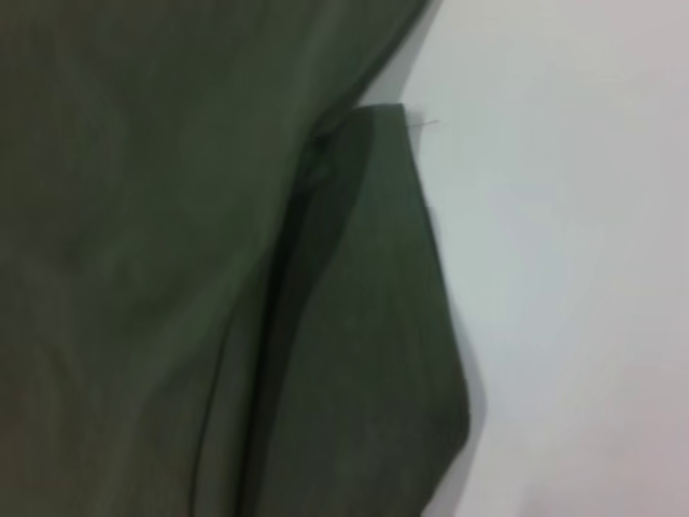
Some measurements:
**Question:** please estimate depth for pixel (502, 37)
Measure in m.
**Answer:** Maybe 0.307 metres.

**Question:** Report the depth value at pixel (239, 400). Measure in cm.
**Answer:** Maybe 26.0 centimetres.

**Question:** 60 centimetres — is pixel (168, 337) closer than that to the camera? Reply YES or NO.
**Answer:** YES.

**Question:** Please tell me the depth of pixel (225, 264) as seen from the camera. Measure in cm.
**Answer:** Looks like 27.6 centimetres.

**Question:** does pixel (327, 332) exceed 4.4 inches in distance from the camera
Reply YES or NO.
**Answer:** YES.

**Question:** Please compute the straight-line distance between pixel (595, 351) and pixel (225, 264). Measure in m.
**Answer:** The distance is about 0.154 metres.

